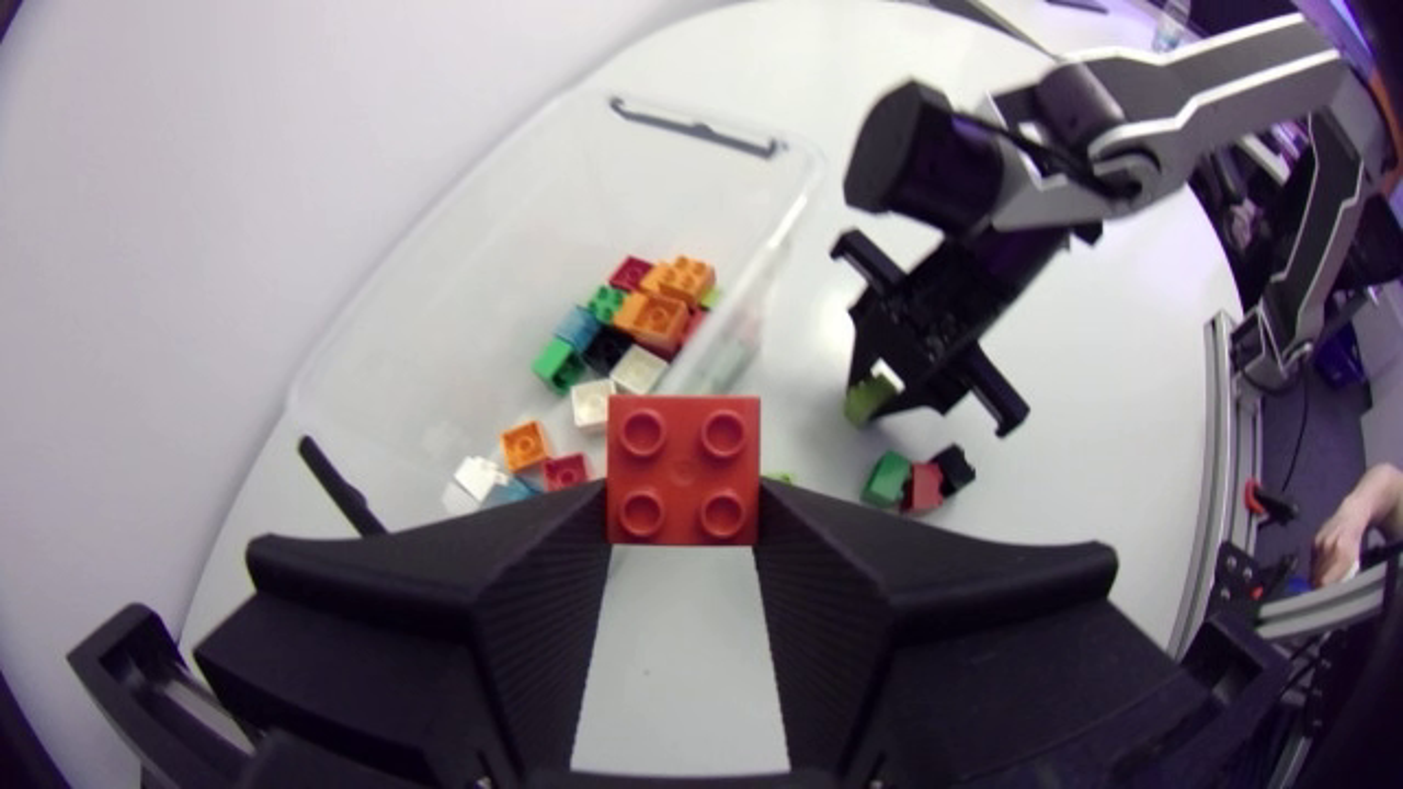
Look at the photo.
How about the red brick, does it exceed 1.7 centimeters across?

Yes.

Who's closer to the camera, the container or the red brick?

The red brick.

